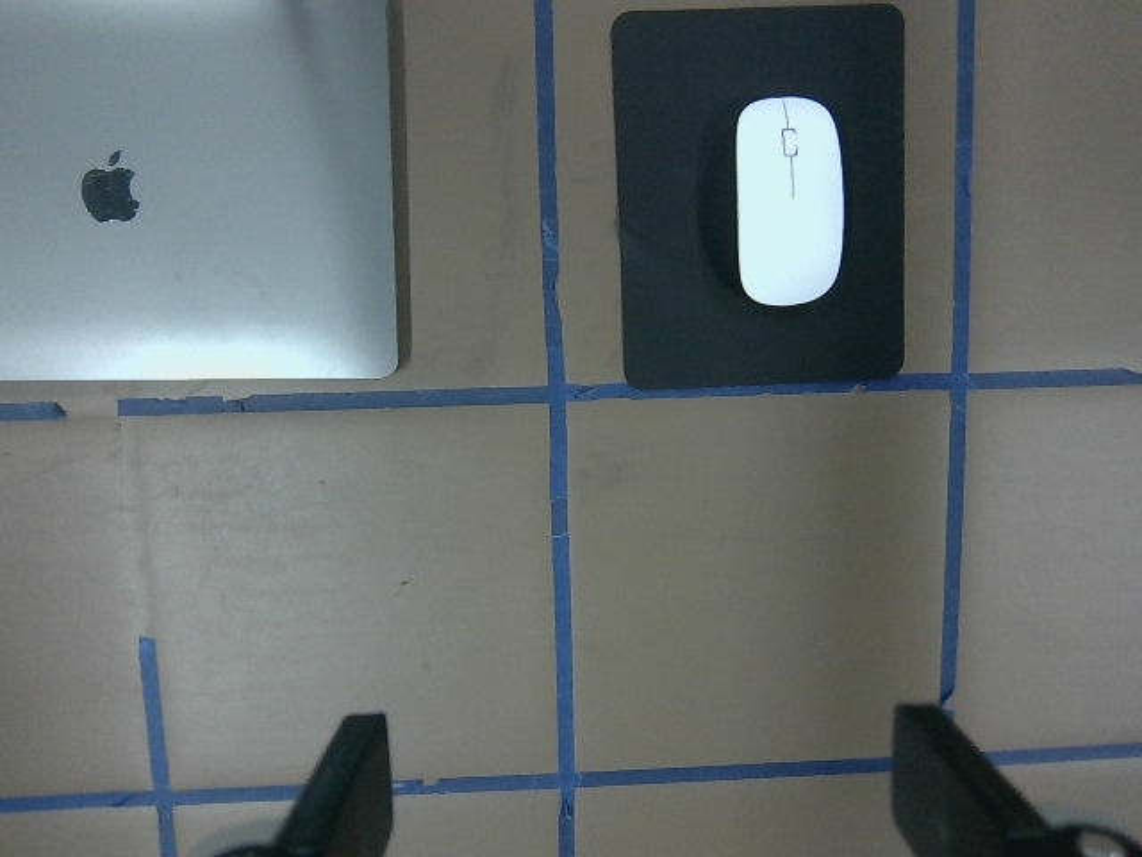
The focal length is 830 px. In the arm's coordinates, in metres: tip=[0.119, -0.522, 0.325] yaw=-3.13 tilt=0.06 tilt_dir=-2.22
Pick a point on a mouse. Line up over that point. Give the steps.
Mouse: pixel (787, 143)
Where the gripper would land: (576, 491)
Error right in the picture ≈ 0.118 m
Error up in the picture ≈ 0.191 m
Picture right, in the arm's axes = (cos(yaw), sin(yaw)) = (cos(-3.13), sin(-3.13)) = (-1.000, -0.012)
Picture up, in the arm's axes = (-sin(yaw), cos(yaw)) = (0.012, -1.000)
Move = error right × picture right + error up × picture up = 0.118 × (-1.000, -0.012) + 0.191 × (0.012, -1.000) = (-0.116, -0.192) m
New position = tip + move = (0.119, -0.522) + (-0.116, -0.192) = (0.003, -0.714) m
Distance to move = √((-0.116)² + (-0.192)²) = 0.224 m
Lined up before moving (within 0.02 m)? 0.224 ≥ 0.02, so no
